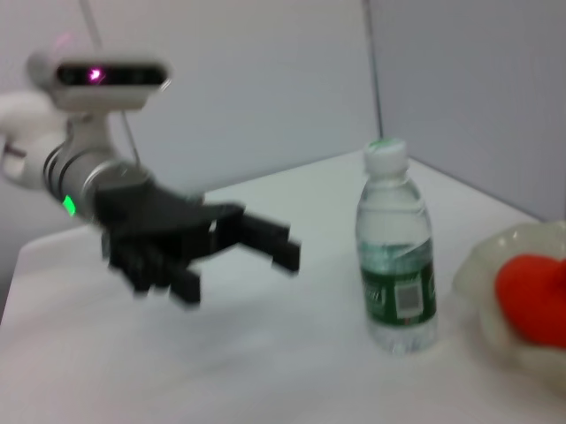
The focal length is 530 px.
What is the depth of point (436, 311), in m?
0.45
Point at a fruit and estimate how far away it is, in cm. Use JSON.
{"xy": [535, 297], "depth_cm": 41.2}
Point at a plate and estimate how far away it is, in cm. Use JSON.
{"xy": [480, 276], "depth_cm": 45.6}
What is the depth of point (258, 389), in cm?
43.9
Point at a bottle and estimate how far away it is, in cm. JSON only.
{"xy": [396, 256], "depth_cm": 40.8}
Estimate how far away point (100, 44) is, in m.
0.74
